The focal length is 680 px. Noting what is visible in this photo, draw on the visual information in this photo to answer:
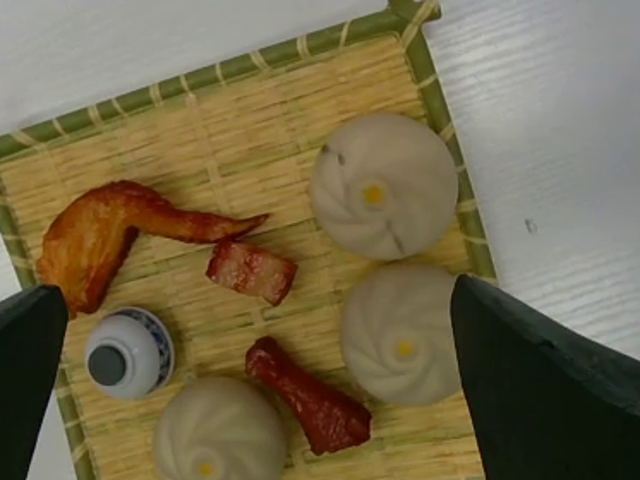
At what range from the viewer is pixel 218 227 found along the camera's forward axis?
0.967 feet

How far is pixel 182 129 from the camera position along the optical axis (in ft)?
0.974

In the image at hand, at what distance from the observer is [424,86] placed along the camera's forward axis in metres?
0.279

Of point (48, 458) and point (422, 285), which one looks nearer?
point (422, 285)

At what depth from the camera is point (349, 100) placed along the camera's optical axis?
0.286 m

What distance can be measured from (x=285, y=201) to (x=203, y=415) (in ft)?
0.320

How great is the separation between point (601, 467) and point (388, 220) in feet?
0.583

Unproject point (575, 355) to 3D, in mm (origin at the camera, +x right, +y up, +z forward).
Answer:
(37, -17, 101)

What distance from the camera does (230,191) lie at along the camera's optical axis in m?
0.300

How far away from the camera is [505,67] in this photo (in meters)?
0.283

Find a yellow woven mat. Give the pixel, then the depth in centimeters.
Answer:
(225,134), 29.6 centimeters

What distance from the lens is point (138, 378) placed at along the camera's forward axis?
0.958 feet

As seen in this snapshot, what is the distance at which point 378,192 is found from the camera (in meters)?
0.256

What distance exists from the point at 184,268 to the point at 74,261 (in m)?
0.049

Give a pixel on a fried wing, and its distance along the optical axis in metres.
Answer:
[114,235], 0.290 metres

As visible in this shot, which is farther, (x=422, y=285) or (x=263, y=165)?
(x=263, y=165)

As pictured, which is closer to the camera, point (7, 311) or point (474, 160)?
point (7, 311)

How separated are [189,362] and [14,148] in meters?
0.126

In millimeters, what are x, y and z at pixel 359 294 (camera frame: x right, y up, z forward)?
(16, -22, 279)
